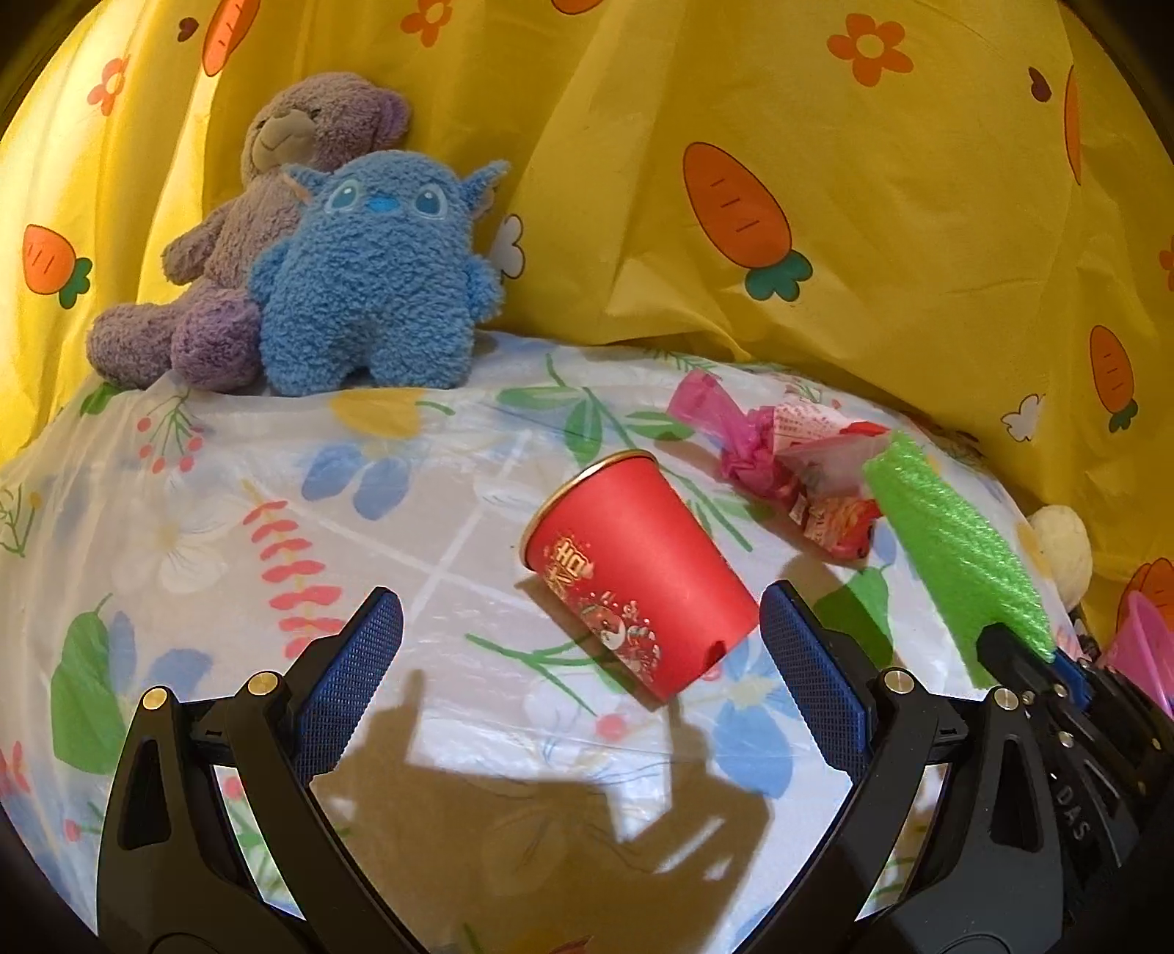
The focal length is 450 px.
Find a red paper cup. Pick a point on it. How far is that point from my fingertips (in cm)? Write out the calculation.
Where the fingertips would meet: at (580, 584), depth ≈ 13.1 cm
Red paper cup: at (637, 573), depth ≈ 15.3 cm
Forward = object depth − fingertip depth = 15.3 − 13.1 = 2.2 cm
Right of the fingertips ≈ 2.0 cm
Down from the fingertips ≈ 0.2 cm
Straight-line distance = √(forward² + right² + down²) = √(2.2² + 2.0² + 0.2²) = 3.0 cm
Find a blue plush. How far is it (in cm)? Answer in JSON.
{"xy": [375, 279], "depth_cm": 25.9}
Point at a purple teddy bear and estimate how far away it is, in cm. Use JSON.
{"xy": [243, 243], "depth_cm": 29.9}
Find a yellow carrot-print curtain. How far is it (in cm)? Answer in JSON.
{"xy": [808, 147], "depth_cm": 27.7}
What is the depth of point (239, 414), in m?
0.237
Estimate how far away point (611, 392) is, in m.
0.323
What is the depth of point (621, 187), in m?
0.264
